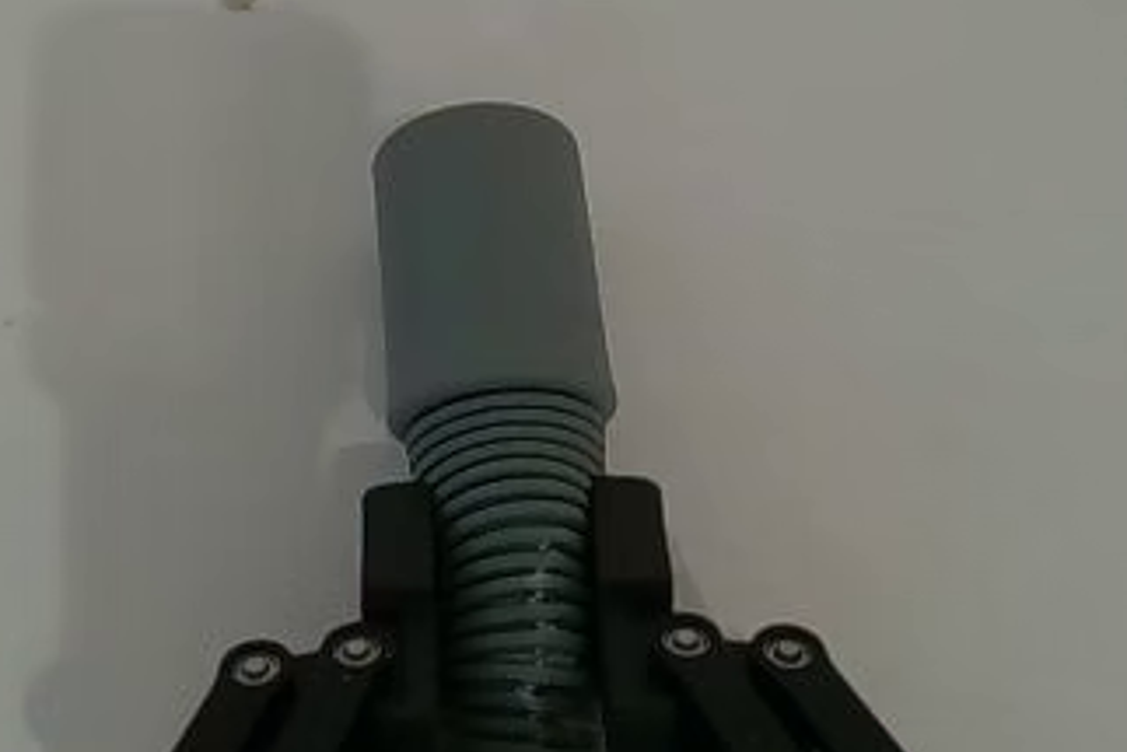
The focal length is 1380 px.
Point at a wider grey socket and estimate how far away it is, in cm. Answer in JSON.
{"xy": [484, 232], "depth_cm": 17.0}
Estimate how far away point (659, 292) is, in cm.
19.5
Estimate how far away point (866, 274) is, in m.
0.20
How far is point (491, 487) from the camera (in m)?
0.16
